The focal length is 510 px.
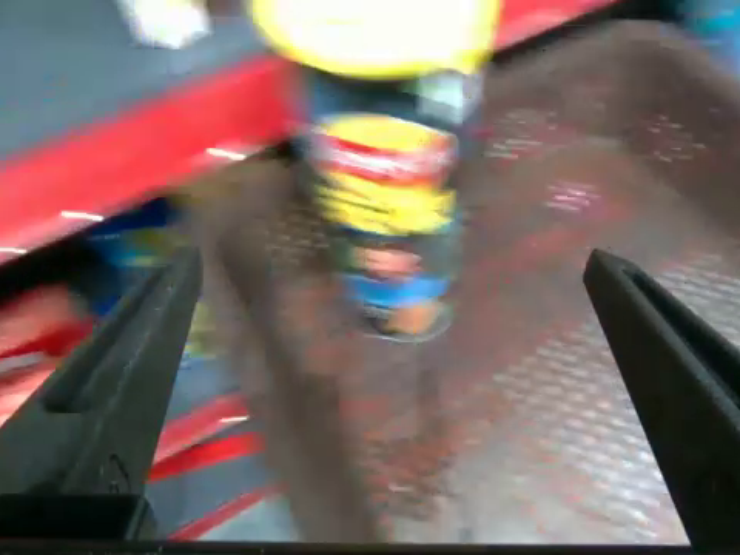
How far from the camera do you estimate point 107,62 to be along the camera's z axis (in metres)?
0.260

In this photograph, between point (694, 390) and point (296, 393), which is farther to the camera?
point (296, 393)

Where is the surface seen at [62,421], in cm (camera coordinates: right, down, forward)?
(-4.3, 2.0, 6.9)

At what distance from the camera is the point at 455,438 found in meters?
0.287

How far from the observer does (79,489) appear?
0.064m

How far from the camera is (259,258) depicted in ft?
1.005

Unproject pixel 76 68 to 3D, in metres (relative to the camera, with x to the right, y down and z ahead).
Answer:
(-0.156, -0.110, 0.260)

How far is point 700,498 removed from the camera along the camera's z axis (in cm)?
8.0

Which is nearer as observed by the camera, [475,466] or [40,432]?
[40,432]

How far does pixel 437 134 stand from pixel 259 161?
0.505 feet

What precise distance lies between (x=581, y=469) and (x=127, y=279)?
0.497m

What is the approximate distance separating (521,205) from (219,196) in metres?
0.199

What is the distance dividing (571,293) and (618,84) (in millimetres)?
153

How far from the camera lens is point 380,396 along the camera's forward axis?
0.969 feet

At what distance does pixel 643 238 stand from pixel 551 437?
14.9 centimetres

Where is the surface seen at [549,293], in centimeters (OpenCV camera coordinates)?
(11.2, 1.0, 32.0)

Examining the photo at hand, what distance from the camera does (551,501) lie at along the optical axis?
0.271m

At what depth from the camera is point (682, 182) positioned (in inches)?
13.56

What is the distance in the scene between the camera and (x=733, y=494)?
7.2 cm

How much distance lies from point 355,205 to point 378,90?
56 mm

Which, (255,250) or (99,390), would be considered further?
(255,250)
